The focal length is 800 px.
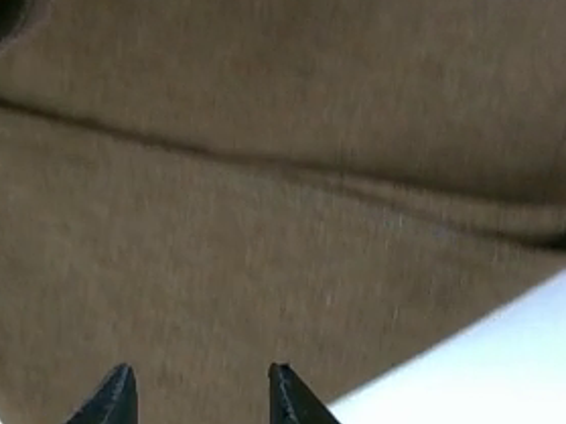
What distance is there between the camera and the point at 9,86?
0.294m

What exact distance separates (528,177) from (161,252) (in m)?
0.138

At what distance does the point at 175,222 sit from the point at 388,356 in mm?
97

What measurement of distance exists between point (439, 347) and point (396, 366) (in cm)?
1.8

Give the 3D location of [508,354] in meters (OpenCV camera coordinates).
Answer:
(0.085, 0.054, 0.308)

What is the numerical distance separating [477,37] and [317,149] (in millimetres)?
67

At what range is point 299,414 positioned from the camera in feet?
0.365

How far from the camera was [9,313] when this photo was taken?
0.998ft

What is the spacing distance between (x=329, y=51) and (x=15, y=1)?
13.1cm

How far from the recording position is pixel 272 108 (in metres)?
0.293

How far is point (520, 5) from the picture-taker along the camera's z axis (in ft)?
0.927

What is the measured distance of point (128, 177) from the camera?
29.8cm

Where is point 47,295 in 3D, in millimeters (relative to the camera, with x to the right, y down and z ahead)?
(-93, 33, 304)

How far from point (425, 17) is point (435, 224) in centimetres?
7.4

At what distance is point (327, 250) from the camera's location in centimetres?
30.1

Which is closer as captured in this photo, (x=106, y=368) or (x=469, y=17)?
(x=469, y=17)

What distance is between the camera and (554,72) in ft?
0.939

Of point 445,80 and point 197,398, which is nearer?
point 445,80

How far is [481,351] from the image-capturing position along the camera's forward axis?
1.011 ft

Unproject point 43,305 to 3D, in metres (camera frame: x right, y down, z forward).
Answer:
(-0.095, 0.037, 0.305)
